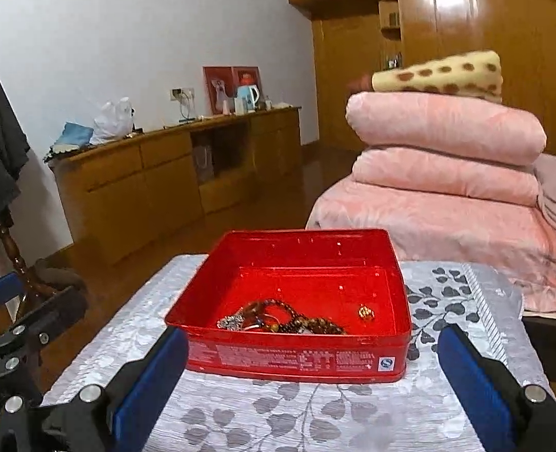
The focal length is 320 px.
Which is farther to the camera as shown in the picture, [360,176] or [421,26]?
[421,26]

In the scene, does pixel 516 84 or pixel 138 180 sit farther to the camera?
pixel 516 84

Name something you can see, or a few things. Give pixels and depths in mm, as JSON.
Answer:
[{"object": "worktop", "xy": [261, 446], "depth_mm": 227}]

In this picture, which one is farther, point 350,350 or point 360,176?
point 360,176

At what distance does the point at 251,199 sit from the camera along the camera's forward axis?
2.39 m

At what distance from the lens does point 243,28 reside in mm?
2691

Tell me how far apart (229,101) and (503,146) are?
206.3 centimetres

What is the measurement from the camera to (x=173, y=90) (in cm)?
221.4

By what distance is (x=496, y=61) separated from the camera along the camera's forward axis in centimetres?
70.6

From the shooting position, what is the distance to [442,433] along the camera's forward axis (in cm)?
20.4

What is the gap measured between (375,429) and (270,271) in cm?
31.1

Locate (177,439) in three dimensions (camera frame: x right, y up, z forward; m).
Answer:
(-0.100, -0.195, 0.234)

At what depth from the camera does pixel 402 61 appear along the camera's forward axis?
2818mm

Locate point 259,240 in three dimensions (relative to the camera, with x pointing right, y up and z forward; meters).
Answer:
(-0.028, -0.022, 0.491)

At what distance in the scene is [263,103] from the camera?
2.54 m

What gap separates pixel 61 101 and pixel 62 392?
6.180 ft

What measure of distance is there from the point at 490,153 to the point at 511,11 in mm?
2782

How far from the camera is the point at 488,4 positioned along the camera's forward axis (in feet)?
6.63
